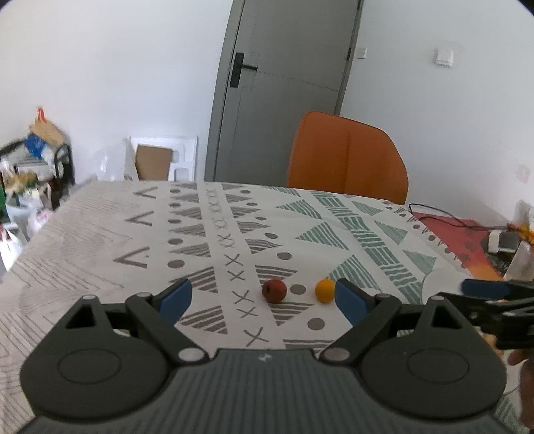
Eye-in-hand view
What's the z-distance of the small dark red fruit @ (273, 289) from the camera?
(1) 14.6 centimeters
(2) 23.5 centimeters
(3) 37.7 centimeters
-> 2
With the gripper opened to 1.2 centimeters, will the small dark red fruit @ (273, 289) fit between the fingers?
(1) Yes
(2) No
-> 2
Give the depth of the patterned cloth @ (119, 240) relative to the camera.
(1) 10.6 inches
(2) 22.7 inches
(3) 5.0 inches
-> 1
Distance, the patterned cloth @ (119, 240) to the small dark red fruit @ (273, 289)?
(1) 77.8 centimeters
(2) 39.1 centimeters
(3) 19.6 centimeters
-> 3
